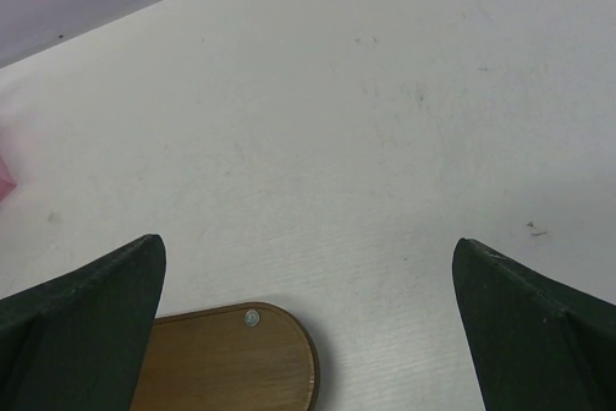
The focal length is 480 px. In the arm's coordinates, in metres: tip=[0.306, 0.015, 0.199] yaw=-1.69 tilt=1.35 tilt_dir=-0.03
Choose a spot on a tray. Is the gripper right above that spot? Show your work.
Tray: at (215, 385)
Where the gripper would land: (420, 344)
Offset right in the image ~ -0.138 m
Offset up in the image ~ -0.025 m
Image right, in the arm's axes = (cos(yaw), sin(yaw)) = (cos(-1.69), sin(-1.69)) = (-0.119, -0.993)
Image up, in the arm's axes = (-sin(yaw), cos(yaw)) = (0.993, -0.119)
Move = offset right * image right + offset up * image up = -0.138 * (-0.119, -0.993) + (-0.025) * (0.993, -0.119) = (-0.008, 0.140) m
Goal = tip + move = (0.306, 0.015) + (-0.008, 0.140) = (0.298, 0.155) m
Distance to move = sqrt((-0.008)**2 + 0.140**2) = 0.140 m
Lined up (within 0.02 m)? 0.140 >= 0.02, so no
